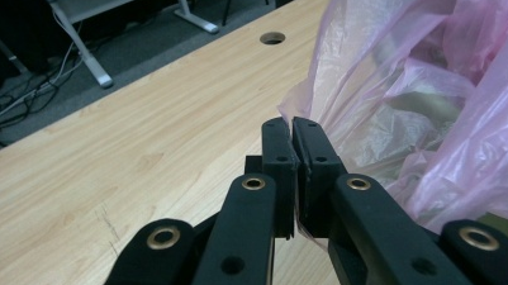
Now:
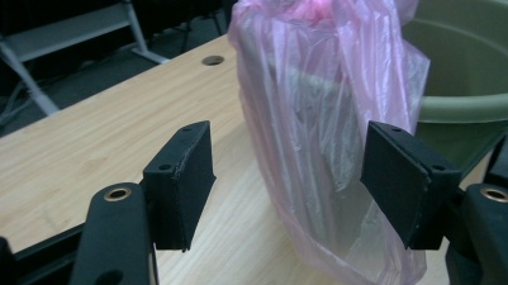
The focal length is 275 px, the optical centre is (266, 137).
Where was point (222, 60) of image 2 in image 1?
[283, 38]
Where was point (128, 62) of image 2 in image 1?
[171, 25]
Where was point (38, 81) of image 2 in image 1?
[86, 43]
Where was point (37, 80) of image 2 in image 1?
[85, 42]
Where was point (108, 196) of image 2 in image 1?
on the gripper
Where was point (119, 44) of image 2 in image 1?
[162, 6]
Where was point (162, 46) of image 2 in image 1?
[205, 8]
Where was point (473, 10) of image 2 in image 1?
out of view
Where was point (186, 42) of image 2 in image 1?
[230, 4]
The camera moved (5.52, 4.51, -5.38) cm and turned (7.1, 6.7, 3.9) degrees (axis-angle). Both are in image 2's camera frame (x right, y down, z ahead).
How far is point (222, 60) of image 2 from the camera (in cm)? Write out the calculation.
In image 1: (283, 38)
Lens distortion: small
Without the rotation = (283, 38) rotated by (-7.1, -6.7, -3.9) degrees = (245, 75)
Shift in x = 245 - 222 = 23 px
Pixels from centre = 245 - 266 = -21 px
Depth = (focal length * move right - pixels from centre * move ahead) / shift = (275 * 5.52 - (-21) * (-5.38)) / 23 = (1518 - 112.98) / 23 = 1405.02 / 23 = 61.1 cm
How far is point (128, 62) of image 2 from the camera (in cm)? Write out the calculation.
In image 1: (171, 25)
Lens distortion: small
Without the rotation = (171, 25) rotated by (-7.1, -6.7, -3.9) degrees = (132, 66)
Shift in x = 132 - 128 = 4 px, too small to triangulate
Estimated depth ≈ 203.5 cm
